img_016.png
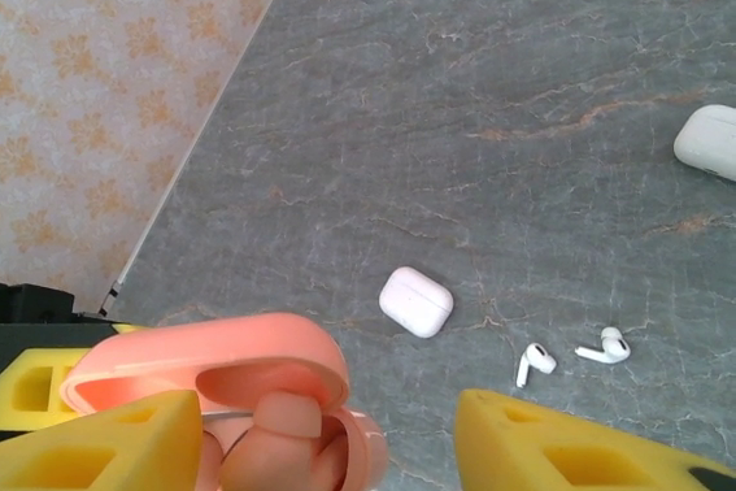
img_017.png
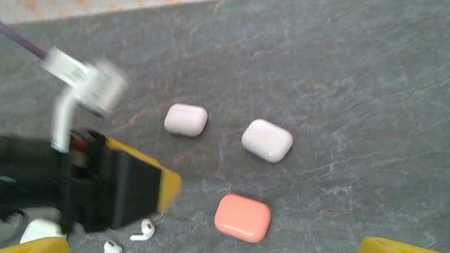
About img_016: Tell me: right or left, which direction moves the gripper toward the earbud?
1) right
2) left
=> 1
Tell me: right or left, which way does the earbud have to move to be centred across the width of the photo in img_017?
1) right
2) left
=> 1
